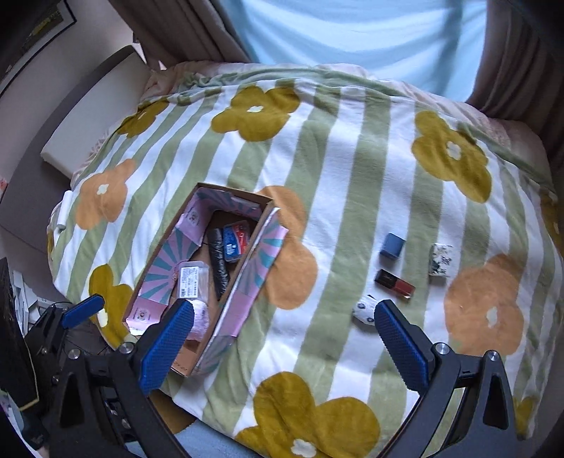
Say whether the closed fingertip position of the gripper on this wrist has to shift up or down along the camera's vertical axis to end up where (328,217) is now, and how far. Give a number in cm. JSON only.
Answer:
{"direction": "up", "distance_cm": 7.9}

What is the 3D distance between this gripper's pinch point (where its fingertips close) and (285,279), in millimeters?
250

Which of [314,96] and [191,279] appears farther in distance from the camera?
[314,96]

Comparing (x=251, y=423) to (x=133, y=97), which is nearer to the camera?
(x=251, y=423)

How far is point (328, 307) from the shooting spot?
351 mm

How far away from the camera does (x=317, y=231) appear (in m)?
0.404

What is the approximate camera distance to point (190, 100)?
63.3 centimetres

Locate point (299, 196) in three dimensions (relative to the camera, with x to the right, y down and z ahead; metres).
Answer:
(0.035, -0.088, 0.429)

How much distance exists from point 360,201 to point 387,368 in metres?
0.319

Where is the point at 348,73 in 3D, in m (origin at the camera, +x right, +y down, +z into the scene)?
(0.198, -0.499, 0.483)

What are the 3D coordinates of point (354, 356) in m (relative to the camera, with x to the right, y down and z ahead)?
(0.122, 0.197, 0.312)

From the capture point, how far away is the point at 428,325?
303 mm

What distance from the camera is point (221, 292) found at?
1.171 ft

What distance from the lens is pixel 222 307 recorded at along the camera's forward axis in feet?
0.919

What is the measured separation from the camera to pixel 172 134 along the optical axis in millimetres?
562

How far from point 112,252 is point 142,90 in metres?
0.793

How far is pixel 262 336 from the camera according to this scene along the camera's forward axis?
34.6cm

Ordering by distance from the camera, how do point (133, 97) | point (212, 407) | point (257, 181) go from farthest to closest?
point (133, 97)
point (257, 181)
point (212, 407)

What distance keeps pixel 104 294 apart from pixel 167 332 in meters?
0.520

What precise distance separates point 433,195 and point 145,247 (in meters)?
0.644

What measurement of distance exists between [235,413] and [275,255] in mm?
301

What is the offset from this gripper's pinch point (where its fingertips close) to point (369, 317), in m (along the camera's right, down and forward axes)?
(0.137, 0.087, 0.177)

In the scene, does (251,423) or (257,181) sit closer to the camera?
(251,423)

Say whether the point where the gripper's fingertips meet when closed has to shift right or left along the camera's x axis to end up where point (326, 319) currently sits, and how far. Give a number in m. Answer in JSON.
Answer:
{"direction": "right", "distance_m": 0.074}

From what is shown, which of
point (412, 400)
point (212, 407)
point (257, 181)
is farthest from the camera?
point (257, 181)

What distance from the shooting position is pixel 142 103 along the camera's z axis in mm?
668

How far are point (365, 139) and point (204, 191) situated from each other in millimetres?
358
